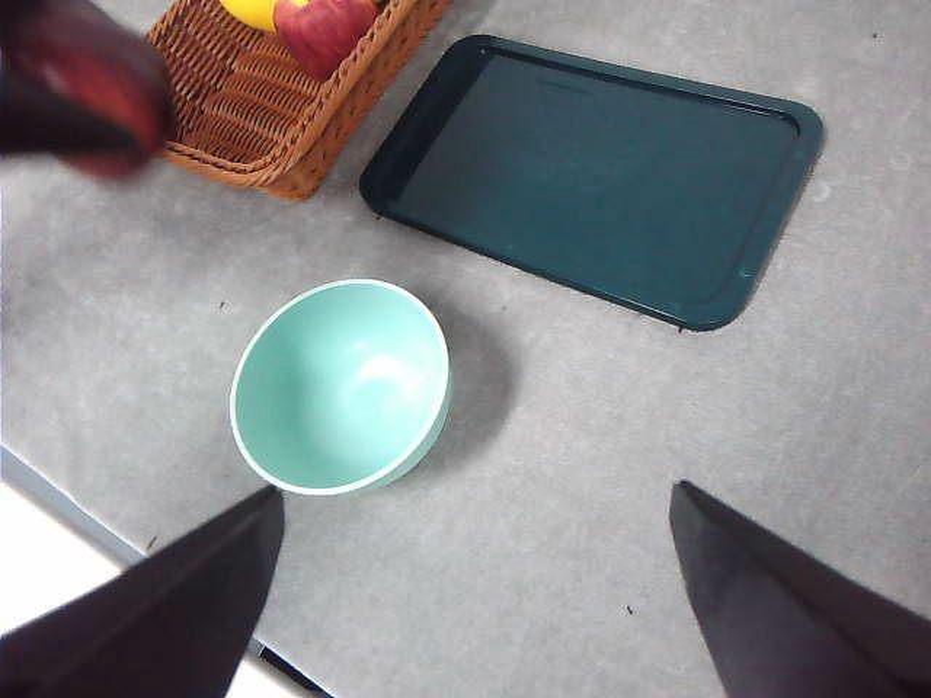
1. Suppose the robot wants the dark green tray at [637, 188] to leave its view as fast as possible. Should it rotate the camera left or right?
left
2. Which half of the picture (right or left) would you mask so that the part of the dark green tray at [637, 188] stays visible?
left
